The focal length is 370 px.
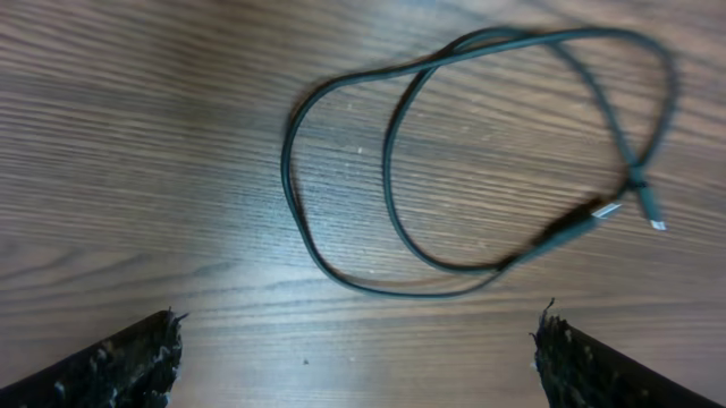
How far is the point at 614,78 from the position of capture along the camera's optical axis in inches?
7.03

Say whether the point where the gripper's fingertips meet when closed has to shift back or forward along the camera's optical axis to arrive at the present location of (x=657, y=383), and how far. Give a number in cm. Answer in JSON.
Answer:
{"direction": "back", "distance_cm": 3.3}

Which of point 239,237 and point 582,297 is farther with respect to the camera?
point 582,297

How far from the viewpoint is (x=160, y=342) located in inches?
3.37

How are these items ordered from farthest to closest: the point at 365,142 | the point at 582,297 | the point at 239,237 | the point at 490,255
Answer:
the point at 582,297 > the point at 490,255 > the point at 239,237 > the point at 365,142

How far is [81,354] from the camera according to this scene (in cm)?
6.9

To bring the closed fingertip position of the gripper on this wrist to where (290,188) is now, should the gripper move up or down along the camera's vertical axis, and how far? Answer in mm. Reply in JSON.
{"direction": "up", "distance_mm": 42}

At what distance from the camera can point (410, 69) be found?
0.543ft

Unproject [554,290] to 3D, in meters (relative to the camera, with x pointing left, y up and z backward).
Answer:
(-0.131, -0.059, -0.252)

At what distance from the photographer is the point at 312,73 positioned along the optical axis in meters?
0.164

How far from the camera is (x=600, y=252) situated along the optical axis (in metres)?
0.238

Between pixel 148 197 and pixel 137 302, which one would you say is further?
pixel 137 302

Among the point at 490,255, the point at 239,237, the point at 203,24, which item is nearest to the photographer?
the point at 203,24

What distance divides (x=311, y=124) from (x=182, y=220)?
88mm

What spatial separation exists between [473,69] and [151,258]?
0.198 m

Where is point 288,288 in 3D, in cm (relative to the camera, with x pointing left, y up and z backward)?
(4.7, -5.2, -22.8)

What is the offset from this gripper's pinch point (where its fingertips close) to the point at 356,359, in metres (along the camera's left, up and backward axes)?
(0.004, -0.080, -0.175)

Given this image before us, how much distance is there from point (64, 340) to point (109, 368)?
0.224 metres

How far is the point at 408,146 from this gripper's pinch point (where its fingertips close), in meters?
0.113

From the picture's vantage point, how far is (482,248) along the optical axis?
226mm

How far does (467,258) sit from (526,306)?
0.225 feet

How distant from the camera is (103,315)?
0.225 m

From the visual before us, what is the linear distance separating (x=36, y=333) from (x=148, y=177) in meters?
0.143

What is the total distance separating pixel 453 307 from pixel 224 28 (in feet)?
0.692

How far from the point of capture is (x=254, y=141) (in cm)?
17.7

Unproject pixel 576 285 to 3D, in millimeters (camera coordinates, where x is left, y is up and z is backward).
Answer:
(-146, -55, -252)
